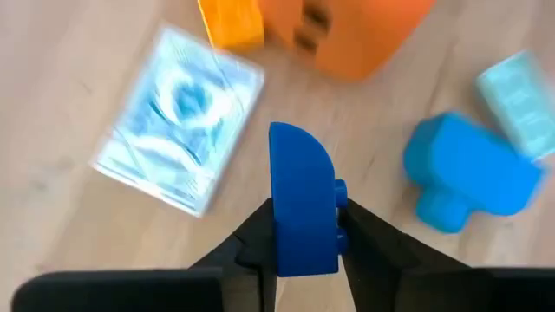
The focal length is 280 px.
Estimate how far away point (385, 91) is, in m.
0.185
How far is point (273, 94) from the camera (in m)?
0.181
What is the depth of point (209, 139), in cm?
15.8
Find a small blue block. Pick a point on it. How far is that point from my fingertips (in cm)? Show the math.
Where the fingertips would meet: at (305, 207), depth ≈ 11.0 cm
Small blue block: at (310, 241), depth ≈ 8.4 cm
Ahead = object depth - fingertip depth = 8.4 - 11.0 = -2.6 cm
Right of the fingertips ≈ -0.1 cm
Down from the fingertips ≈ 0.6 cm
Straight-line distance = √(ahead² + right² + down²) = √((-2.6)² + (-0.1)² + 0.6²) = 2.7 cm
